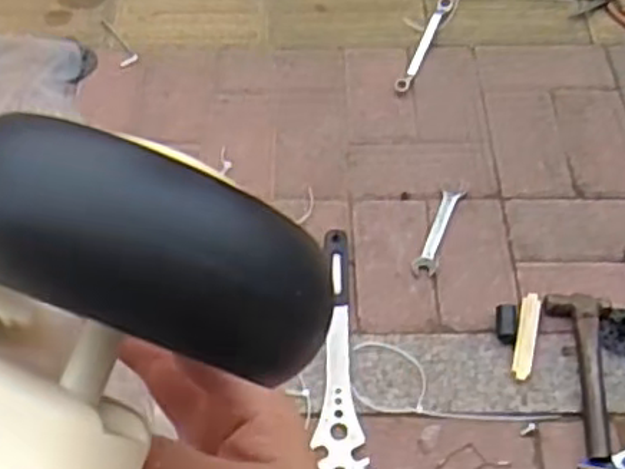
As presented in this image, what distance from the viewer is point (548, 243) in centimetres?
99.2

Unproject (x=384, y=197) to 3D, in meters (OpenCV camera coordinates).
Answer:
(0.091, -0.047, 1.034)

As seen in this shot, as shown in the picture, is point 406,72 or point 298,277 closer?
point 298,277

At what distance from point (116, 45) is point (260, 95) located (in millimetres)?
229

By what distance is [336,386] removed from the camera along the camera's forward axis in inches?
35.40

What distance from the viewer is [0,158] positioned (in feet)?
0.606

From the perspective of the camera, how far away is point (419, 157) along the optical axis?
106.9cm

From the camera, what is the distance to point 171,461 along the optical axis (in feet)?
0.855

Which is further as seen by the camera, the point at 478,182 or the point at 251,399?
the point at 478,182

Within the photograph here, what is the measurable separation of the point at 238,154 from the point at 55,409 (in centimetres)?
87.4

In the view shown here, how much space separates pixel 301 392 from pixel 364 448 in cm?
9.1

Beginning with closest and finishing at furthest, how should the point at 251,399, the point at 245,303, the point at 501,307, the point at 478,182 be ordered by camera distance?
1. the point at 245,303
2. the point at 251,399
3. the point at 501,307
4. the point at 478,182

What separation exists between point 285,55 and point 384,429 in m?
0.558

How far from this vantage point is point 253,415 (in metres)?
0.278

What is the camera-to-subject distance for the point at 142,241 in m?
0.175

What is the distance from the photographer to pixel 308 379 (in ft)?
2.963

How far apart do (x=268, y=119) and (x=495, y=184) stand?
309mm

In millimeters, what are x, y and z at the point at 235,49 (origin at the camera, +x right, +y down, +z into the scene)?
(-110, -264, 1169)

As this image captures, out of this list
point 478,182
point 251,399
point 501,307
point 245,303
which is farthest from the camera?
point 478,182

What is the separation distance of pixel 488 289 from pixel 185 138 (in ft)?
1.430

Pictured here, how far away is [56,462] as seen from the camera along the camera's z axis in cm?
20.5

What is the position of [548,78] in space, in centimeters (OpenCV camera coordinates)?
(32.0, -21.2, 111.7)

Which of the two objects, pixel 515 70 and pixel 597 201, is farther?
pixel 515 70
